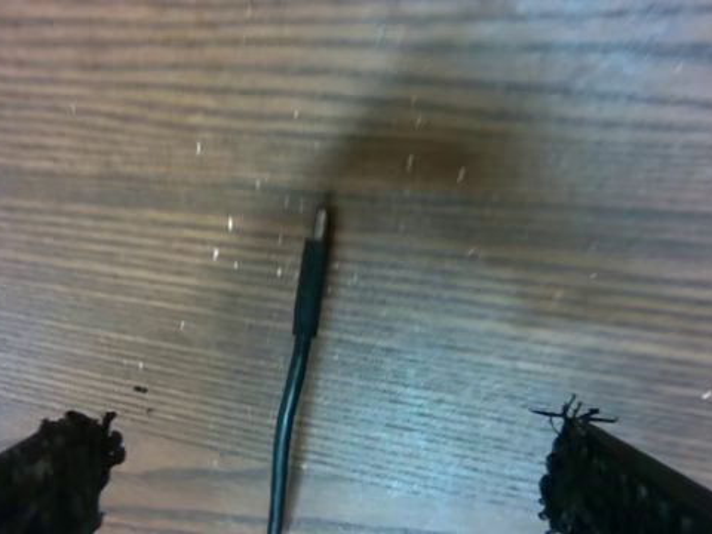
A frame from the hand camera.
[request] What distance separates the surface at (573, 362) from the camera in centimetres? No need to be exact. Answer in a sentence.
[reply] The estimated depth of the surface at (573, 362) from the camera is 13 cm.
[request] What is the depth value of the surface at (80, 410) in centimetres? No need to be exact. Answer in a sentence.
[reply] Seen from the camera, the surface at (80, 410) lies at a depth of 18 cm.
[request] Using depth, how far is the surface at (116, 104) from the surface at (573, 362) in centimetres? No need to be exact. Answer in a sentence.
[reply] The actual distance between the surface at (116, 104) and the surface at (573, 362) is close to 15 cm.
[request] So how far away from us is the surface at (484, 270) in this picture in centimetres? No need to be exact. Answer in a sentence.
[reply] The surface at (484, 270) lies at roughly 13 cm from the camera.
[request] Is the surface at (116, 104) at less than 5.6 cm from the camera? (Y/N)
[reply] N
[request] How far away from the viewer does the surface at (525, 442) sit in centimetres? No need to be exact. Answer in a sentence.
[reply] The picture puts the surface at (525, 442) at a depth of 14 cm.
